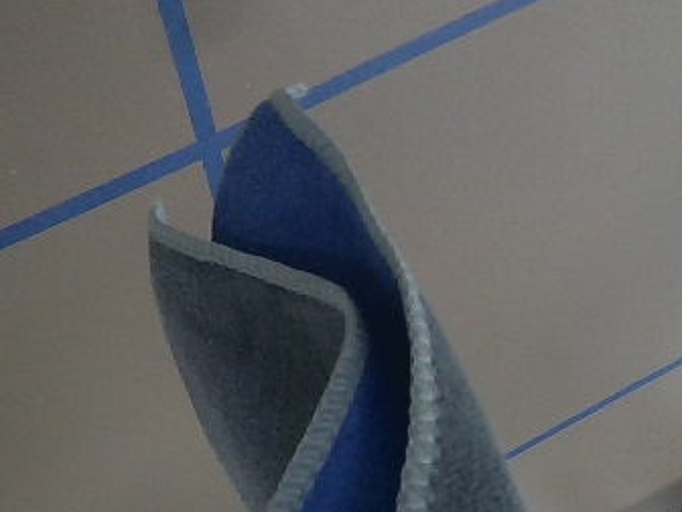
Of point 567,185 and point 484,39, nearest the camera position is point 484,39.
The z-distance from the camera to point 457,59 is 486 mm.
Of the pair point 427,9 and point 611,443, the one farther out is point 611,443.
Point 484,39 and point 151,407 sit about 261 mm from each other.
distance from point 419,153 to point 611,443 is roughly 440 mm
